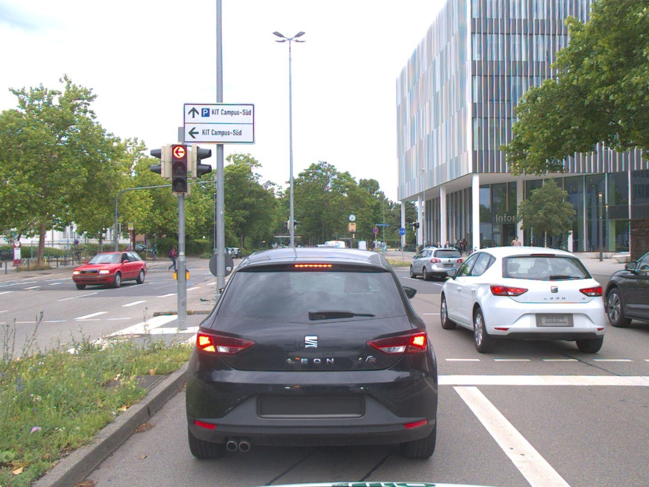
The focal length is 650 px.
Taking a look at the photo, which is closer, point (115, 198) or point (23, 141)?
point (23, 141)

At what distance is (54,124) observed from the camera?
146ft

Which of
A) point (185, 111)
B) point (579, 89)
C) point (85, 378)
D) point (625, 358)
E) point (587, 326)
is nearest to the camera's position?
point (85, 378)

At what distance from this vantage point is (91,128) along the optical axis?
145ft

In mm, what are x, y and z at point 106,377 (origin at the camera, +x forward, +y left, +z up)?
(6549, 2143, -1257)

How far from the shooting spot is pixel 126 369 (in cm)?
715

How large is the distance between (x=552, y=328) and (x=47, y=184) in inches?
1649

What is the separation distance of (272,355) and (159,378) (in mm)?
3260

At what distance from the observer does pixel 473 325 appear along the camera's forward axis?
9677 mm

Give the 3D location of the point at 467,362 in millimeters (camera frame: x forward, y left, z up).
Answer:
(8455, -1858, -1472)

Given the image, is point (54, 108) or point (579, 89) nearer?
point (579, 89)

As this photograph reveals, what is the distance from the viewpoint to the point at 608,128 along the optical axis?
23.2 m

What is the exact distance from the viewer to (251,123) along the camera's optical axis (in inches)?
632

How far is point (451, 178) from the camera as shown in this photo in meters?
73.0

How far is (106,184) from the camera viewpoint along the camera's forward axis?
48066 millimetres

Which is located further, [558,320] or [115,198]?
[115,198]

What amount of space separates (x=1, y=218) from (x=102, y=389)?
43351 mm

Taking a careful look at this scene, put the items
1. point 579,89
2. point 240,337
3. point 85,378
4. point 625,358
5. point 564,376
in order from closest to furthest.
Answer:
point 240,337 < point 85,378 < point 564,376 < point 625,358 < point 579,89

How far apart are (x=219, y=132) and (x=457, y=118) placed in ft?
188

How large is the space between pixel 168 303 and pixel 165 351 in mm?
10242

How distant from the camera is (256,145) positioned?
1843cm

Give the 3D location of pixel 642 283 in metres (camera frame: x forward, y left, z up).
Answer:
(11.34, -5.61, -0.68)

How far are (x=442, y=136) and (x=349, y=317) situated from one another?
74957mm
